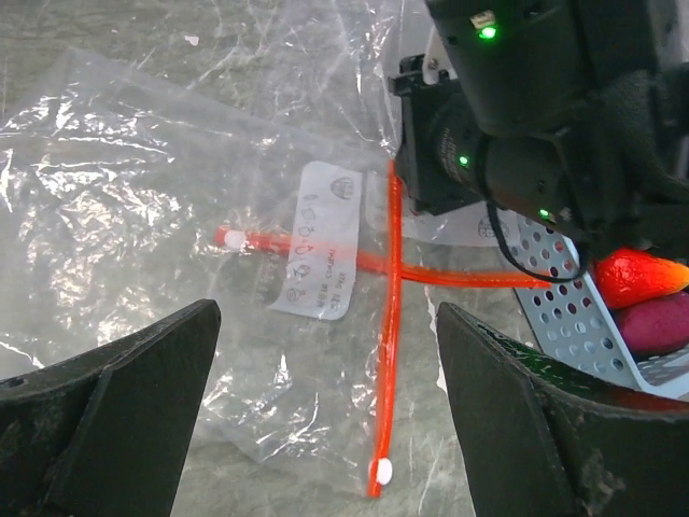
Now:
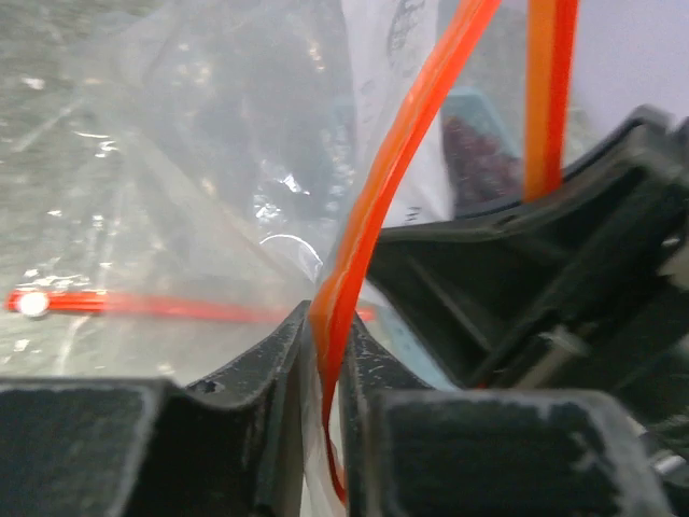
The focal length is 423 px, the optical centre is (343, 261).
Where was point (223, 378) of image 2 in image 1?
on the gripper
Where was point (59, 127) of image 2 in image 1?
[212, 79]
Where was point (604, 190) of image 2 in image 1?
moved
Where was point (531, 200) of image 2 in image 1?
moved
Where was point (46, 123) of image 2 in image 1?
[201, 75]
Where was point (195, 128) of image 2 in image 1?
[331, 84]
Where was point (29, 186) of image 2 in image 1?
[186, 132]
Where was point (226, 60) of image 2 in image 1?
[361, 19]
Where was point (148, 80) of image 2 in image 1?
[288, 37]
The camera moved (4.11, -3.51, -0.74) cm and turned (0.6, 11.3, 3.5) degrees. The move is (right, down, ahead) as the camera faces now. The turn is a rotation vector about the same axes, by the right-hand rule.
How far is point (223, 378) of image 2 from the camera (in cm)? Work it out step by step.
In image 1: it moves with the camera, so can't triangulate
Depth by eye ≈ 8.9 cm
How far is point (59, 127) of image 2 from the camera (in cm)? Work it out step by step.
In image 1: (212, 79)
Lens distortion: small
With the camera's turn undone = (212, 79) rotated by (-0.6, -11.3, -3.5) degrees = (102, 80)
Shift in y = 80 - 127 = -47 px
Pixels from centre = 80 - 261 = -181 px
Depth = (focal length · move down - pixels from centre · move ahead) / shift = (423 · (-3.51) - (-181) · (-0.74)) / (-47) = (-1484.73 - 133.94) / (-47) = -1618.67 / (-47) = 34.4 cm
